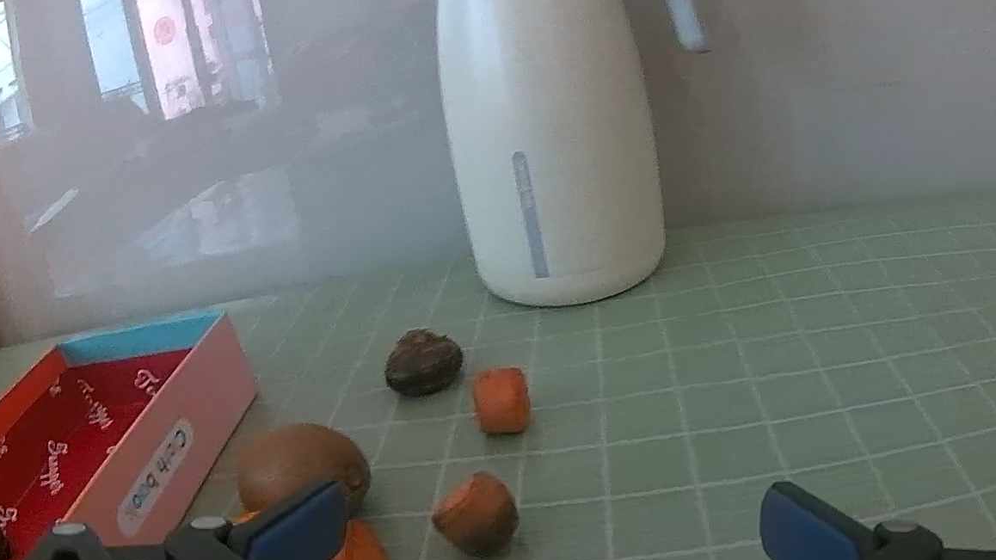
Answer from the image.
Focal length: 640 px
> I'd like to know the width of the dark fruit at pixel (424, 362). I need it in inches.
around 1.6 inches
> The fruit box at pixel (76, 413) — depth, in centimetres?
around 37.0 centimetres
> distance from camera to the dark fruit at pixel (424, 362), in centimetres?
around 33.5 centimetres
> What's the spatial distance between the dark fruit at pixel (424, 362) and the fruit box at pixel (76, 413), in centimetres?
around 28.6 centimetres
